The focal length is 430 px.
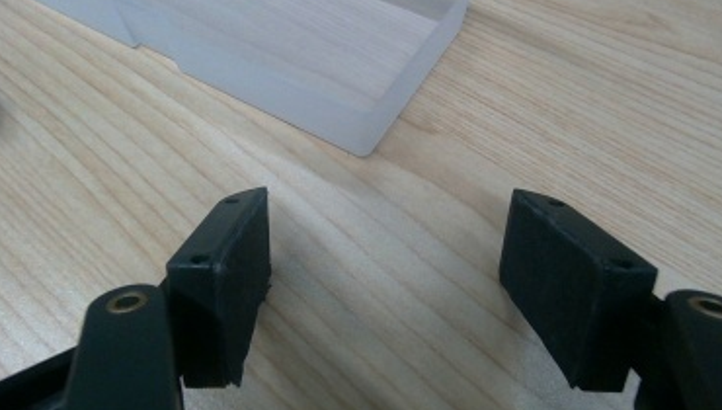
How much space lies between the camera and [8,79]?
0.14 meters

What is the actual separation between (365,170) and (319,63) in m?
0.05

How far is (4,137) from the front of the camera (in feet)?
0.41

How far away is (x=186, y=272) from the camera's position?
64 mm

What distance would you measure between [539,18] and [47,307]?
0.586ft

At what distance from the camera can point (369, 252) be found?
0.11m

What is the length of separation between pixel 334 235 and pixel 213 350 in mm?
50

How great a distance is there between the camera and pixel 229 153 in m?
0.12

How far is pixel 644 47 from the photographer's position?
15.0 centimetres

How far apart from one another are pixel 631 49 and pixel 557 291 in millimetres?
117

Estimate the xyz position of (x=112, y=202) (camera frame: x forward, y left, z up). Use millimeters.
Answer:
(114, 69, 1)

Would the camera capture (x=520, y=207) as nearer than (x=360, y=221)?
Yes

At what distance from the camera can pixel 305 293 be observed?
103 millimetres

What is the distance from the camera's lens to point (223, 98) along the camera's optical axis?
0.13 metres

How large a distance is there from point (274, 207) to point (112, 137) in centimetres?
5.7

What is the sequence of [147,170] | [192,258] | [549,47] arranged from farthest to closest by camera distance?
1. [549,47]
2. [147,170]
3. [192,258]

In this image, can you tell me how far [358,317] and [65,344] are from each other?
0.225 ft

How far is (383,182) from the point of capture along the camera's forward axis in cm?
12.0

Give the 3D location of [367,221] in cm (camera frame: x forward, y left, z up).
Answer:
(11.4, -0.2, -0.4)

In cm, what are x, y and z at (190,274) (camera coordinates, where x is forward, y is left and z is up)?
(6.4, 2.6, -1.1)

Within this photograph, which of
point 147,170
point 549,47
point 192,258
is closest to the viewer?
point 192,258

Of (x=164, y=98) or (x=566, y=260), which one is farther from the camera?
(x=164, y=98)

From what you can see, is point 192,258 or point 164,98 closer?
point 192,258
